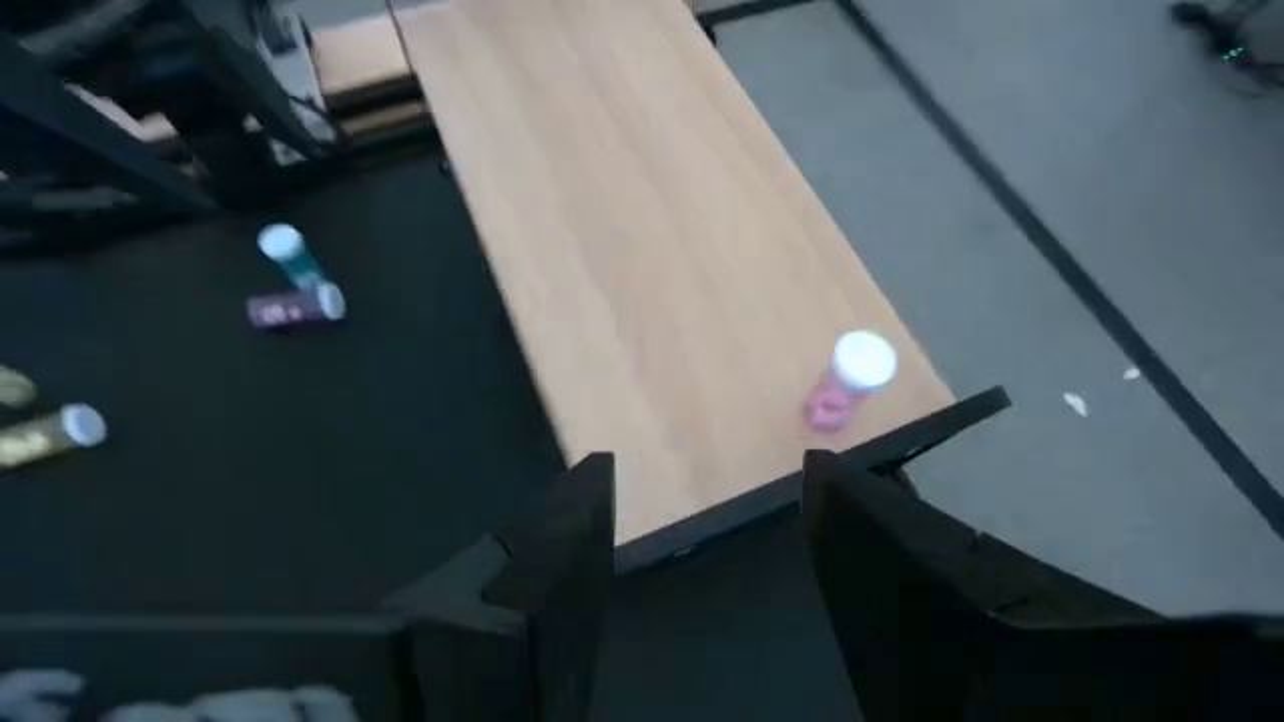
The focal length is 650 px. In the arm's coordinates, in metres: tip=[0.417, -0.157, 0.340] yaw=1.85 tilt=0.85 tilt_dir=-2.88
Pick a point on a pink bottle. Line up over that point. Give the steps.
Pink bottle: at (863, 368)
Going straight down, the gripper lands at: (650, 649)
Offset right in the image ~ 0.086 m
Offset up in the image ~ 0.095 m
Image right, in the arm's axes = (cos(yaw), sin(yaw)) = (cos(1.85), sin(1.85)) = (-0.276, 0.961)
Image up, in the arm's axes = (-sin(yaw), cos(yaw)) = (-0.961, -0.276)
Move = offset right * image right + offset up * image up = 0.086 * (-0.276, 0.961) + 0.095 * (-0.961, -0.276) = (-0.115, 0.056) m
Target = tip + move = (0.417, -0.157) + (-0.115, 0.056) = (0.302, -0.101) m
Length of the move = sqrt((-0.115)**2 + 0.056**2) = 0.128 m
Lined up to begin with (within 0.02 m)? 0.128 >= 0.02, so no
